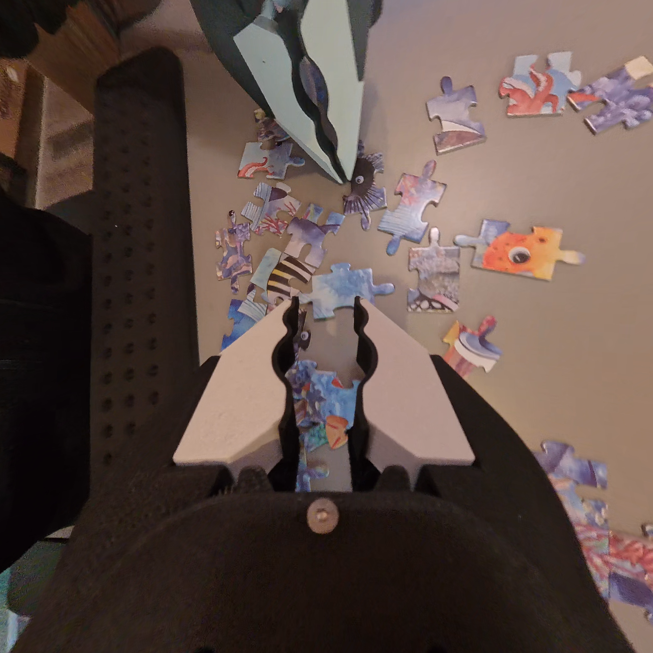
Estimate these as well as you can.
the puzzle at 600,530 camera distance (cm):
15.1
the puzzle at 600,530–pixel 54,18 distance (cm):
55.7
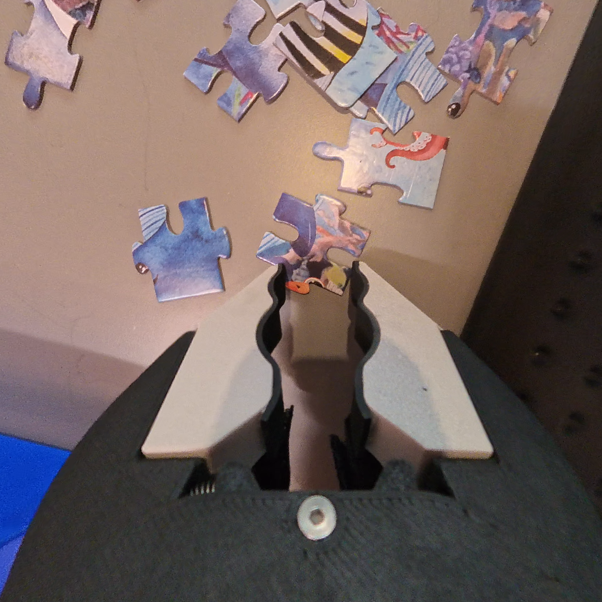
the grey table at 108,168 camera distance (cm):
15.9
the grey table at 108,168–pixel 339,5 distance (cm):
13.3
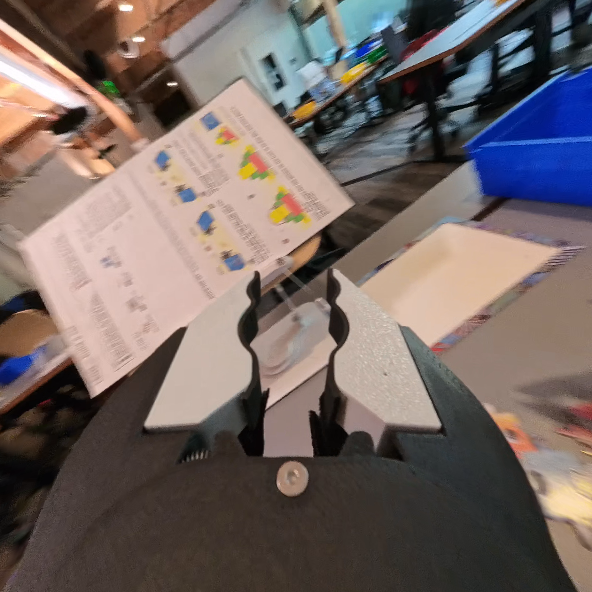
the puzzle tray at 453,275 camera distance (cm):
40.3
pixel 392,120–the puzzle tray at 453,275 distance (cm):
456.2
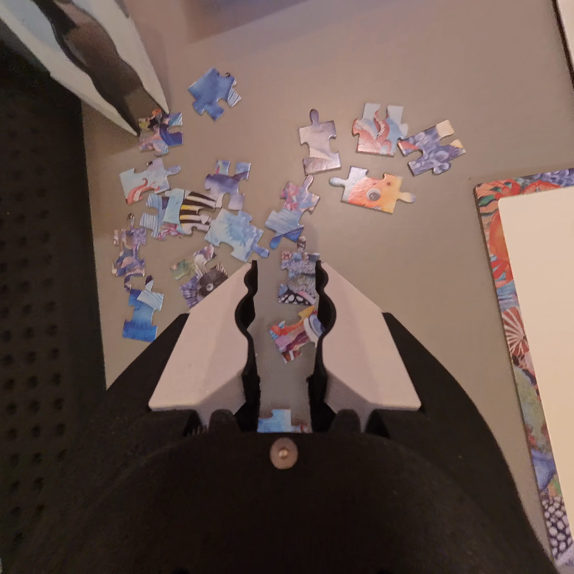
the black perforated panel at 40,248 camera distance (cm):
22.2
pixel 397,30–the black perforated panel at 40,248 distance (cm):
38.7
